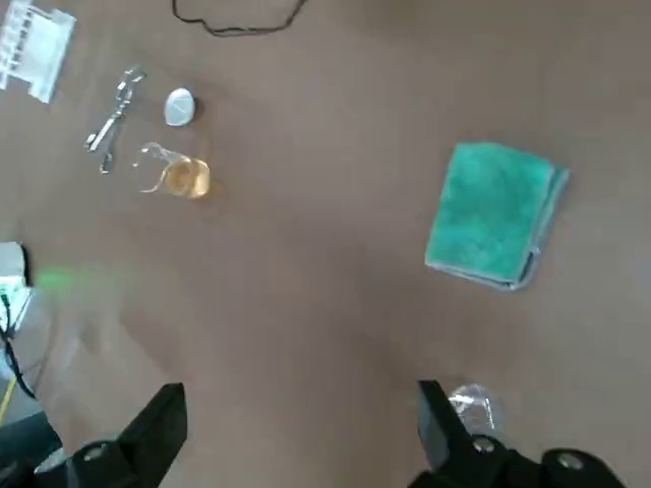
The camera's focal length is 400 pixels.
How far off is the spot at pixel [368, 352] from whoever took this picture? Roughly is fine. Answer: The spot at pixel [368, 352] sits about 508 mm away.
How far off is the spot at pixel [332, 306] from whoever took this picture? Roughly is fine. Answer: The spot at pixel [332, 306] sits about 539 mm away.
How far off is the spot at pixel [61, 36] from whoever took this picture? Roughly is fine. Answer: The spot at pixel [61, 36] sits about 951 mm away.
How far off is the spot at pixel [337, 14] from whoever took this picture? Roughly is fine. Answer: The spot at pixel [337, 14] sits about 568 mm away.
